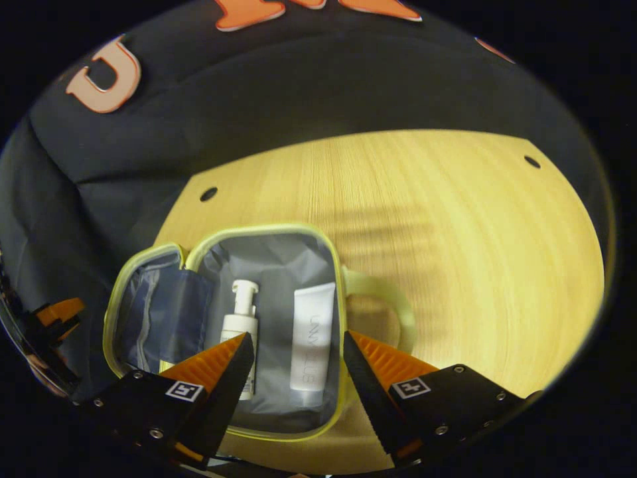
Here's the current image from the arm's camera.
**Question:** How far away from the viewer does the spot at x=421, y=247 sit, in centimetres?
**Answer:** 27.0 cm.

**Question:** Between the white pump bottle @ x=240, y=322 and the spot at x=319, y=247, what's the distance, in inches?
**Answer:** My estimate is 5.5 in.

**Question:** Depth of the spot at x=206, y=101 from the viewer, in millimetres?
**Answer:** That's 292 mm.

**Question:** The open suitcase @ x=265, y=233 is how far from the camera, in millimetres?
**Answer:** 264 mm, roughly.

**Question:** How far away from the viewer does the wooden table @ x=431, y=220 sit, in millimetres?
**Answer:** It's 289 mm away.

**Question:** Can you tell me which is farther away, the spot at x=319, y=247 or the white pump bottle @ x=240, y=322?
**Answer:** Farther: the spot at x=319, y=247

